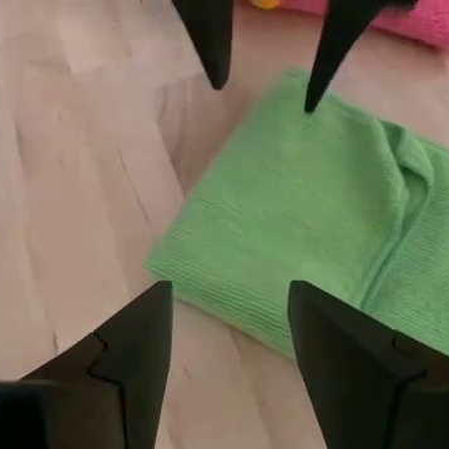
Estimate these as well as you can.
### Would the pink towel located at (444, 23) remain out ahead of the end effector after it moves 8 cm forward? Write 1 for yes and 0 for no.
1

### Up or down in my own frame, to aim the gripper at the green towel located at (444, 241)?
down

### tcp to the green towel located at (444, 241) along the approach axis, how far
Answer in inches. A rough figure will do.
4 in

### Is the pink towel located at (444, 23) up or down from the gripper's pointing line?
up

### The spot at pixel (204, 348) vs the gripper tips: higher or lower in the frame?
lower

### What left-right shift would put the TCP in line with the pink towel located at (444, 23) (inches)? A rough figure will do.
5 in right

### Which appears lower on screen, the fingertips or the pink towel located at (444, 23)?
the fingertips

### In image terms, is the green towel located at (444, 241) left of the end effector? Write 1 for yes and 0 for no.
0

